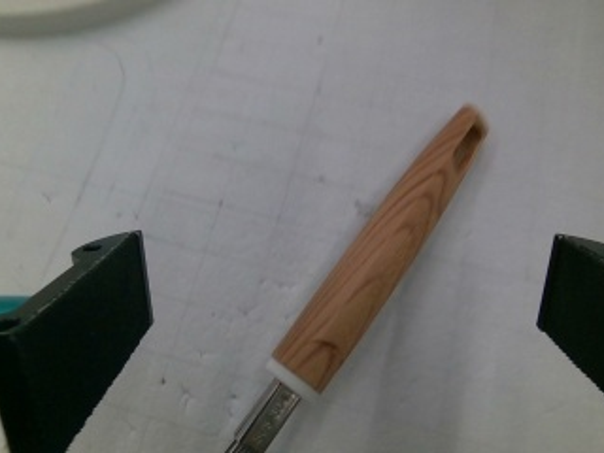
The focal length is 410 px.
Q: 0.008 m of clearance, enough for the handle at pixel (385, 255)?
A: no
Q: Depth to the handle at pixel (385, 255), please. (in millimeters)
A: 133
